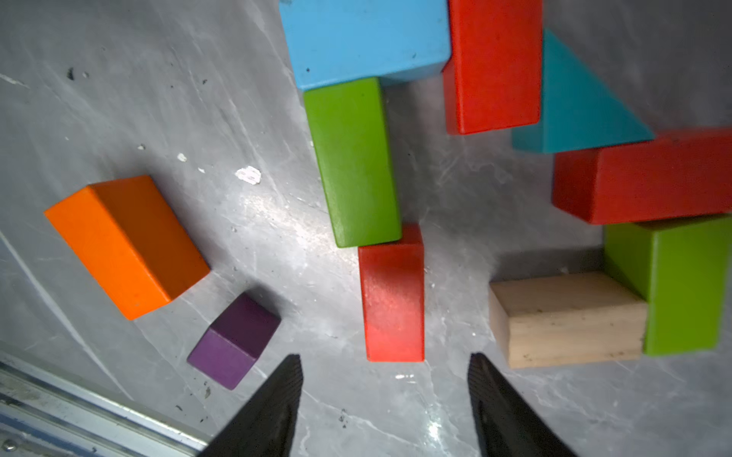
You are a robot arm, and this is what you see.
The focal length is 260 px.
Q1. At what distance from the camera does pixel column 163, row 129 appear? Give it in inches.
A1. 5.2 inches

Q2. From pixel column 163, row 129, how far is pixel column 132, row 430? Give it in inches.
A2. 8.6 inches

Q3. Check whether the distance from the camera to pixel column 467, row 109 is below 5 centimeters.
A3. nope

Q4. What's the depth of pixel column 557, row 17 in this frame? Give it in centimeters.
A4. 10.8 centimeters

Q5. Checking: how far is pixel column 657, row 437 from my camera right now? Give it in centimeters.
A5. 17.1 centimeters

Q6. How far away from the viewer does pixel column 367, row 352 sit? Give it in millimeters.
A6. 127 millimeters

